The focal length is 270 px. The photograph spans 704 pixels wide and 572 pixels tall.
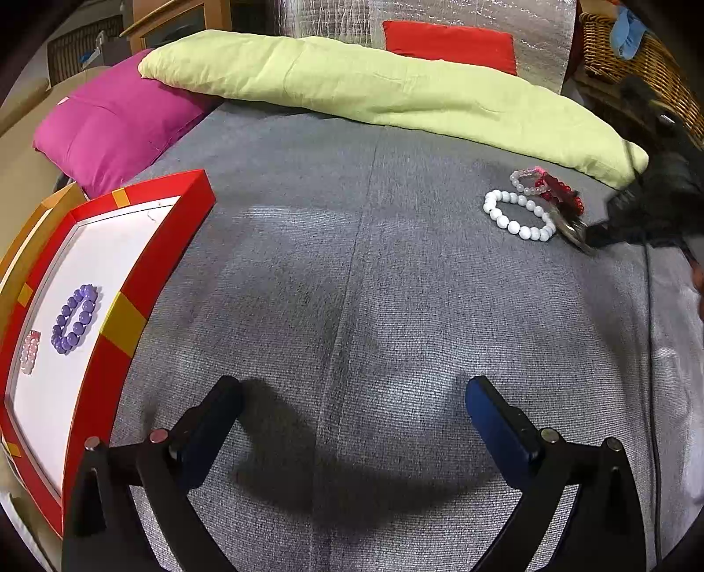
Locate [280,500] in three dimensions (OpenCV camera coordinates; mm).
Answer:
(-28, 78, 83)

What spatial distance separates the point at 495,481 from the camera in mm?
84

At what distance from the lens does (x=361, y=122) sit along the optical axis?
1.007ft

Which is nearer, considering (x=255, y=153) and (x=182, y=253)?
(x=182, y=253)

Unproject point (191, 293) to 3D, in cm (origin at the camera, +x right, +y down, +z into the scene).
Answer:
(-9.6, -0.5, 14.2)

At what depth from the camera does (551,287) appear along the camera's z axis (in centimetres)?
14.2

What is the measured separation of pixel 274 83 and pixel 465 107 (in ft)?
0.838

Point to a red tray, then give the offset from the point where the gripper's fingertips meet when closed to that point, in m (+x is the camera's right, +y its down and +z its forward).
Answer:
(132, 299), offset (-0.120, -0.036, -0.018)

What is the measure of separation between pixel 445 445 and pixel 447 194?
0.185 meters

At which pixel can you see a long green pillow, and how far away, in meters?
[374,93], 0.264 meters

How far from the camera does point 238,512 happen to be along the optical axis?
7.8cm

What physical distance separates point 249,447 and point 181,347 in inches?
2.55

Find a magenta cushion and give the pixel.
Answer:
(115, 123)

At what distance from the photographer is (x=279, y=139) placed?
27.2cm

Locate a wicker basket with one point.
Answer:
(643, 66)

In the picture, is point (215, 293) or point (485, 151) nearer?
point (215, 293)

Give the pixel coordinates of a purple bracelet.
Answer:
(73, 319)

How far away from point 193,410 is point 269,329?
0.059 metres

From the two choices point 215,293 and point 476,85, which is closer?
point 215,293

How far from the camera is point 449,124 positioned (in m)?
0.284

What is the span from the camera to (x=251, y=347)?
12.3 cm

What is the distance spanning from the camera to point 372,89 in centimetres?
26.1
